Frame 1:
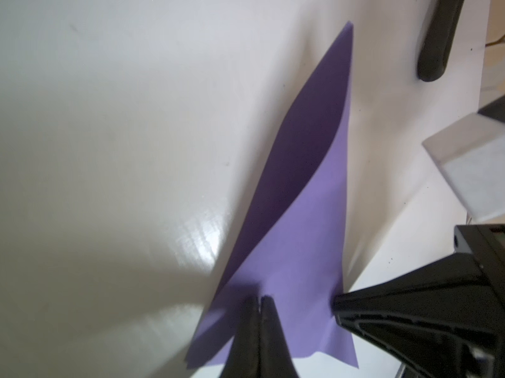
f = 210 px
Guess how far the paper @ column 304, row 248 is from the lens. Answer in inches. around 4.3 inches
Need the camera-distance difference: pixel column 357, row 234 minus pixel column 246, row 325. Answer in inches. around 3.0 inches
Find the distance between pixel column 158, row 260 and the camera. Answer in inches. around 2.8 inches
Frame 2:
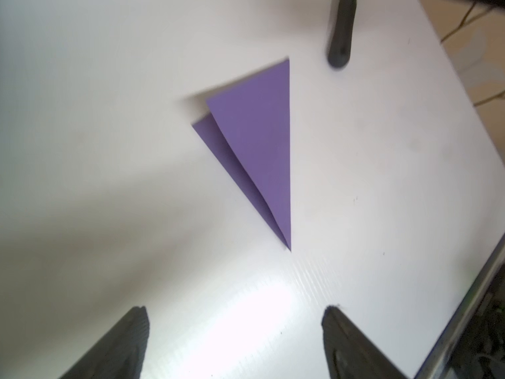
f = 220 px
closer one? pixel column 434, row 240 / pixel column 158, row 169 pixel column 158, row 169
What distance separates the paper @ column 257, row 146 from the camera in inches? around 8.7 inches
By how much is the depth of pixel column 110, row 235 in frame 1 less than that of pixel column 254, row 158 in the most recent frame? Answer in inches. 6.0 inches
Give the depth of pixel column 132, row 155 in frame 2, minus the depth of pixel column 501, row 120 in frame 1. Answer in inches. 3.8 inches
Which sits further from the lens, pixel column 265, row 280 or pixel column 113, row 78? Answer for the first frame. pixel column 265, row 280
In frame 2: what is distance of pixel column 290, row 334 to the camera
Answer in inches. around 8.0 inches
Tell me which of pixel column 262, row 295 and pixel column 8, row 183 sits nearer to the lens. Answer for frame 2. pixel column 8, row 183
